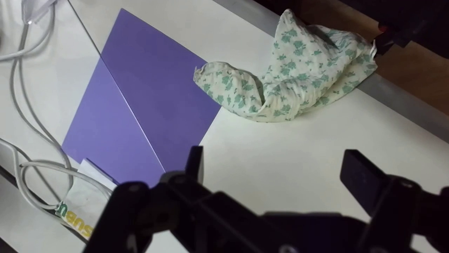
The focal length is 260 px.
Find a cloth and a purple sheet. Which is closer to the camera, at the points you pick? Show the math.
Cloth: pixel (321, 63), depth ≈ 39.8 cm
Purple sheet: pixel (147, 112), depth ≈ 49.7 cm
Comparison: 39.8 < 49.7
Closer to the camera: cloth
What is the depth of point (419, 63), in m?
1.02
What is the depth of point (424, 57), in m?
1.02
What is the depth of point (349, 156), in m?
0.15
